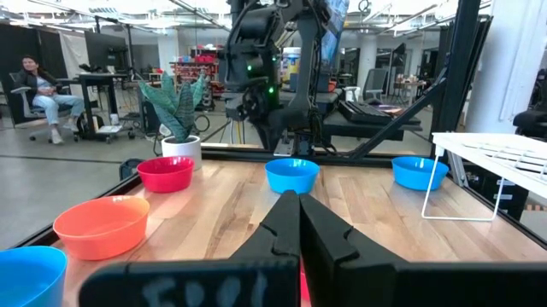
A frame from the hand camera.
Query: Say the move that gets the fingers lined up with the bowl at (x=113, y=234). Report lengths in meters.
Result: left 0.199; down 0.139
Query: how far do I still have to push forward to be even with the bowl at (x=113, y=234)
Report lengths in meters. Leave out the unit.
Result: 0.171
